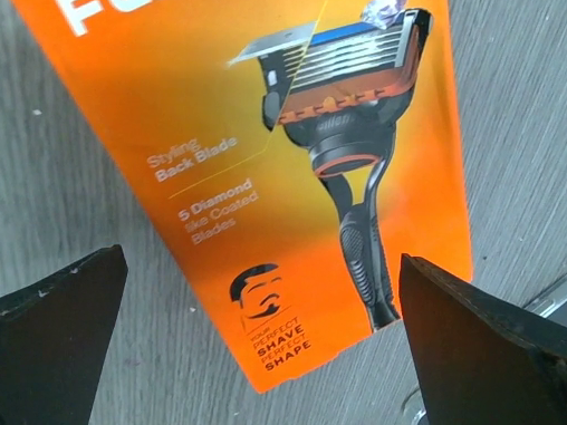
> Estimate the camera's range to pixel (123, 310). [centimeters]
17.5
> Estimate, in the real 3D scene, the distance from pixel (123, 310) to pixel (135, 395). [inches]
1.9
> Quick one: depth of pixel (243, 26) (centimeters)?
11.3
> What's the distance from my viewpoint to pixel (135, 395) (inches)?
8.0
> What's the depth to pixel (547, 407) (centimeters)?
7.2
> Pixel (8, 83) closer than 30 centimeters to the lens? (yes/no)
yes
